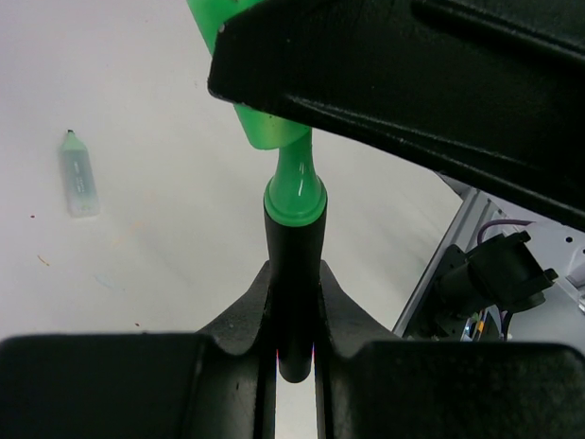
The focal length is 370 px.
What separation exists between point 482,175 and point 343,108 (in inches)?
1.10

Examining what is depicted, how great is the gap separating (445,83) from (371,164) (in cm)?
56.5

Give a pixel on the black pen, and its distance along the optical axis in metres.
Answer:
(294, 243), 0.094 metres

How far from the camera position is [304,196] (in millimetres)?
89

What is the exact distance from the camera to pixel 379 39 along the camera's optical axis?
60 millimetres

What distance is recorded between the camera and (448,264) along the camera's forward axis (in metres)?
0.549

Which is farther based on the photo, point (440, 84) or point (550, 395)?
point (440, 84)

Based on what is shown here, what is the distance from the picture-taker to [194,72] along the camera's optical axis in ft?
1.747

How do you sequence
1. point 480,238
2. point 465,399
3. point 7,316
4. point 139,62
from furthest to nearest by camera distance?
point 480,238
point 139,62
point 7,316
point 465,399

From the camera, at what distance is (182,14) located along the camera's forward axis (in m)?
0.592

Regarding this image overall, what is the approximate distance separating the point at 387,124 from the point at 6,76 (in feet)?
1.578

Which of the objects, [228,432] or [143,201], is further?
[143,201]

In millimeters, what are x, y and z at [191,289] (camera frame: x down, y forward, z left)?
(69, 368, 100)

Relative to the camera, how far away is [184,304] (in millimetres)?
357

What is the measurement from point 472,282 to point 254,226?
283 mm

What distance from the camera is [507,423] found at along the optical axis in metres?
0.029

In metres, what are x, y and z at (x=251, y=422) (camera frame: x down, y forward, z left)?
(0.035, 0.064, 0.007)

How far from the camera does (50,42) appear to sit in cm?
44.6
